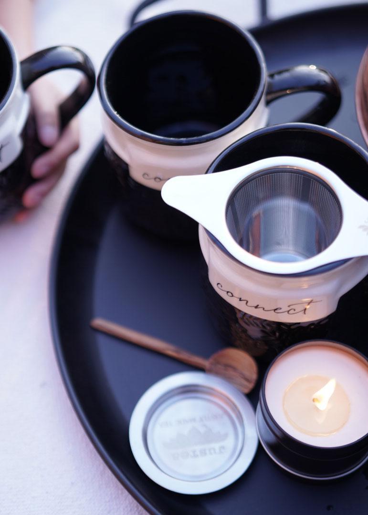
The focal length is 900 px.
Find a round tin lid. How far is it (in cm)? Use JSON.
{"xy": [193, 432], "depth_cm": 48.7}
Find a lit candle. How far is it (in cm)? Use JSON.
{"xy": [305, 386], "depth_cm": 46.5}
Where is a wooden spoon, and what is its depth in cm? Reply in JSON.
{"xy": [215, 363], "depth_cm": 50.2}
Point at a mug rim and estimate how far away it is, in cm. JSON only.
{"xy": [191, 139], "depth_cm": 45.6}
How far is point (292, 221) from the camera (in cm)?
48.5
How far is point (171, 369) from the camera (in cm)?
50.9
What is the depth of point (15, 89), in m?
0.49
